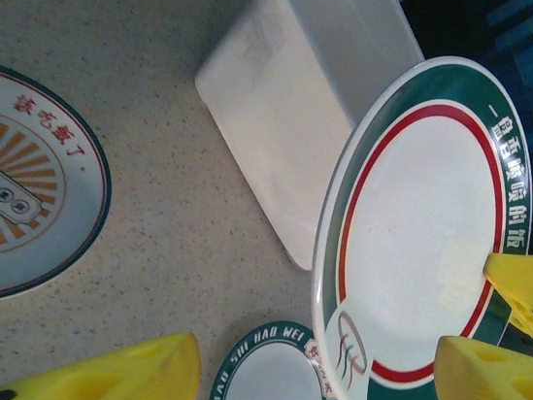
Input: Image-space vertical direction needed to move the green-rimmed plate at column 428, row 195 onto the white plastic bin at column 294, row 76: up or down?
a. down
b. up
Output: b
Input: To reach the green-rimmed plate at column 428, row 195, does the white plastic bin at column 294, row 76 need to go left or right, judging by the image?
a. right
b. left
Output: a
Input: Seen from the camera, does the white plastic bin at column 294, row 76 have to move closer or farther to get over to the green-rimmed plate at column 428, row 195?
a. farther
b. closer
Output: b
